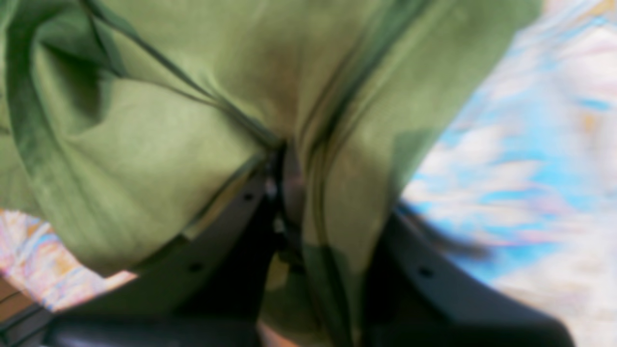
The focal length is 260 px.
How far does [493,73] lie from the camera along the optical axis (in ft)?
0.334

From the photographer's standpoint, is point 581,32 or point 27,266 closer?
point 581,32

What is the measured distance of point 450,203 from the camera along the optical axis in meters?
0.120

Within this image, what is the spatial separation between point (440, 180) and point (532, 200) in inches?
1.50

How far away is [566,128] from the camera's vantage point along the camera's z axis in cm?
10.4

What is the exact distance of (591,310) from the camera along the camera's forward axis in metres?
0.116

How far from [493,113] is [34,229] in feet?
0.983

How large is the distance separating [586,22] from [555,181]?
0.061 m

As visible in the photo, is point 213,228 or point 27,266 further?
point 27,266

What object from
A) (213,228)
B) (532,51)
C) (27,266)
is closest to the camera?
(213,228)

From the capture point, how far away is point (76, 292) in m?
0.195

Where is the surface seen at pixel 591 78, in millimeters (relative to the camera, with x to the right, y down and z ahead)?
(108, -36, 98)

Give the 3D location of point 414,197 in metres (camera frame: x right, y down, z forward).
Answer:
(0.050, 0.011, 0.123)

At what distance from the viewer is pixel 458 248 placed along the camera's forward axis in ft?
0.406

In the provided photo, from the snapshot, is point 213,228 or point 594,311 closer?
point 213,228

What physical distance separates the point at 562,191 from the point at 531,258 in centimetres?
3.2

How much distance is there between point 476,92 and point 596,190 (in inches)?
2.54

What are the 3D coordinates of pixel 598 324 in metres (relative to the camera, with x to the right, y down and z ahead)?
(0.132, 0.068, 0.117)

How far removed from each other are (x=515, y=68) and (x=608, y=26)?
3.2cm

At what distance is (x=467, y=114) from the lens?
0.109 m

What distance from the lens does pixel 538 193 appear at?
11.1cm

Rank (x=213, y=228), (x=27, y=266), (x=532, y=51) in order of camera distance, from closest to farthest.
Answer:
(x=213, y=228)
(x=532, y=51)
(x=27, y=266)

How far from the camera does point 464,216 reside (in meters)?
0.120
